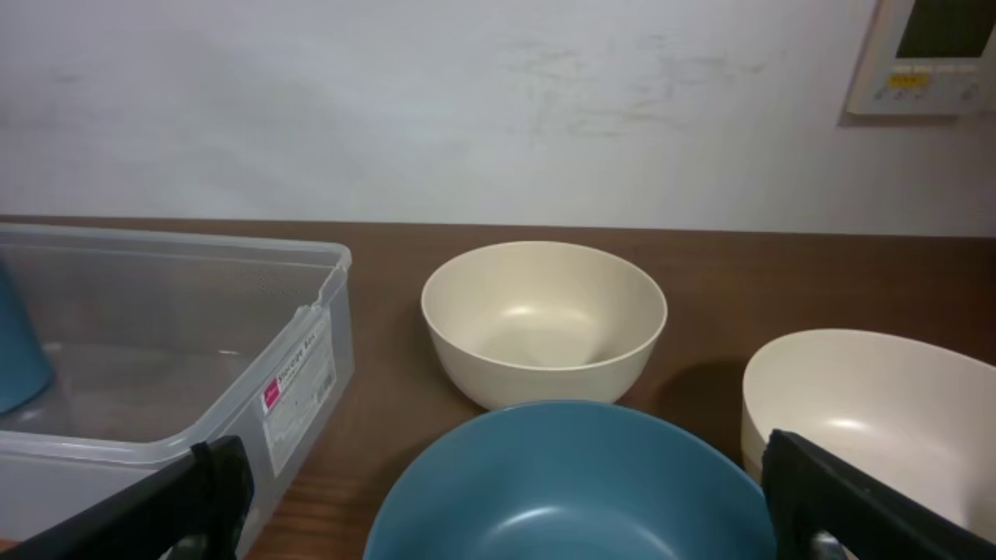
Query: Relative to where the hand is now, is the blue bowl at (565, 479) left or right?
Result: right
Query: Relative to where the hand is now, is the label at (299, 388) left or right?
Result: left
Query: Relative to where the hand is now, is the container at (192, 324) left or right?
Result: left
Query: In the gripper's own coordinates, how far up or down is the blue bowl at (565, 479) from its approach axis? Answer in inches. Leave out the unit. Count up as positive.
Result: -5.3
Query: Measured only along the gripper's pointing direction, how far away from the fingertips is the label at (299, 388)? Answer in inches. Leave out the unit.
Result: 6.3
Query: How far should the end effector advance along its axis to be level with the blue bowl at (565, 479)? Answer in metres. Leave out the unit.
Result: 0.124
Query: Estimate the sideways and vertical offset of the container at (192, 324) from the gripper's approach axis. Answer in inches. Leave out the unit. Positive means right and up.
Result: -9.3, -4.8
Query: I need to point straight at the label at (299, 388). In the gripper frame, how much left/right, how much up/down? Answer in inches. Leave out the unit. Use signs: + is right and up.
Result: -4.3, -4.0
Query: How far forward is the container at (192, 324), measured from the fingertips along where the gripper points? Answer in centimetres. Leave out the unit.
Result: 26.6
